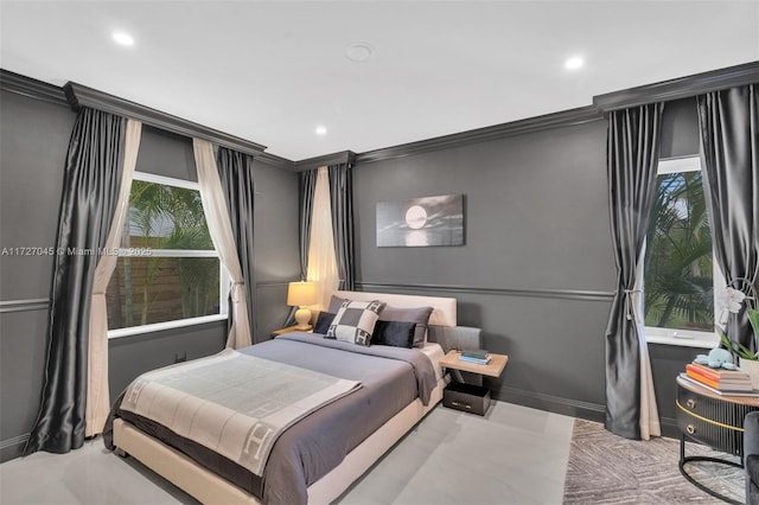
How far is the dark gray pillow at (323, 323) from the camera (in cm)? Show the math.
Endpoints: (328, 311), (319, 334)
Real size ≈ 26.9 cm
Size in the image = √((328 - 319)² + (334 - 311)²) = 25 px
Focal length ≈ 340 px
Distance from the camera = focal length · real size / size in the image = 340 · 26.9 / 25 = 365.8 cm
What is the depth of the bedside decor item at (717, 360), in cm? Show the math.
Endpoints: (692, 361), (736, 366)
Real size ≈ 29.2 cm
Size in the image = √((736 - 692)² + (366 - 361)²) = 44 px
Distance from the camera = focal length · real size / size in the image = 340 · 29.2 / 44 = 225.6 cm
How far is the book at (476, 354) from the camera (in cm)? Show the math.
Endpoints: (460, 354), (489, 355)
Real size ≈ 27.1 cm
Size in the image = √((489 - 460)² + (355 - 354)²) = 29 px
Distance from the camera = focal length · real size / size in the image = 340 · 27.1 / 29 = 317.7 cm
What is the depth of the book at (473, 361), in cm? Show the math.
Endpoints: (459, 360), (490, 359)
Real size ≈ 28.5 cm
Size in the image = √((490 - 459)² + (360 - 359)²) = 31 px
Distance from the camera = focal length · real size / size in the image = 340 · 28.5 / 31 = 312.6 cm
